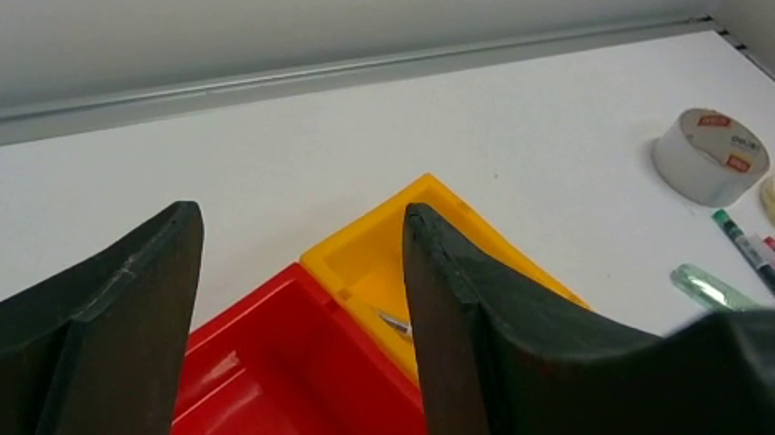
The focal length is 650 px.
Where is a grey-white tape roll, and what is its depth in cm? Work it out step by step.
Pixel: (695, 154)
Endpoints: (675, 123), (743, 192)
Apparent span = sqrt((743 - 675)^2 + (192 - 123)^2) = 97 px
Actual span ≈ 8.2 cm
Distance from the camera = focal length * actual span / apparent span = 650 * 8.2 / 97 = 54.9 cm
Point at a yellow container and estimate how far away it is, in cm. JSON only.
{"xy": [358, 264], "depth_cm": 42.5}
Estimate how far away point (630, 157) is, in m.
0.600
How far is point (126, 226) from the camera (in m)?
0.451
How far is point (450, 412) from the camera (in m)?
0.094
